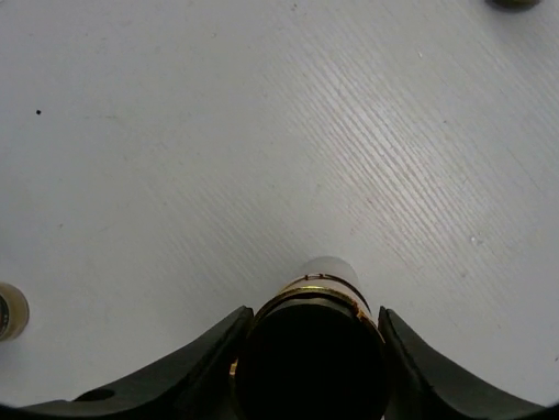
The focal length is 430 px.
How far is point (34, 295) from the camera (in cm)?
28.9
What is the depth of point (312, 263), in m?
0.261
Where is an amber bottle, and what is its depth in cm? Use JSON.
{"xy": [313, 379], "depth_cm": 11.0}
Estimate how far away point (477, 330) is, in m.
0.280
